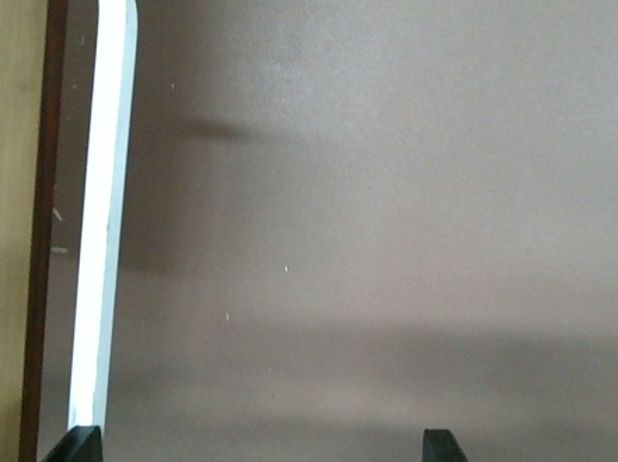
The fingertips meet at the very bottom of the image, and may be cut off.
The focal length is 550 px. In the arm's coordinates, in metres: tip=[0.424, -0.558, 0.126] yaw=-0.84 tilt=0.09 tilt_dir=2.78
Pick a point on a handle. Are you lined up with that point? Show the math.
Handle: at (104, 192)
Going straight down, the gripper lands at: (297, 319)
Offset right in the picture ≈ -0.042 m
Offset up in the picture ≈ 0.077 m
Picture right, in the arm's axes = (cos(yaw), sin(yaw)) = (cos(-0.84), sin(-0.84)) = (0.667, -0.745)
Picture up, in the arm's axes = (-sin(yaw), cos(yaw)) = (0.745, 0.667)
Move = offset right × picture right + offset up × picture up = -0.042 × (0.667, -0.745) + 0.077 × (0.745, 0.667) = (0.029, 0.083) m
New position = tip + move = (0.424, -0.558) + (0.029, 0.083) = (0.453, -0.475) m
Distance to move = √(0.029² + 0.083²) = 0.088 m
Lined up (within 0.02 m)? 0.088 ≥ 0.02, so no
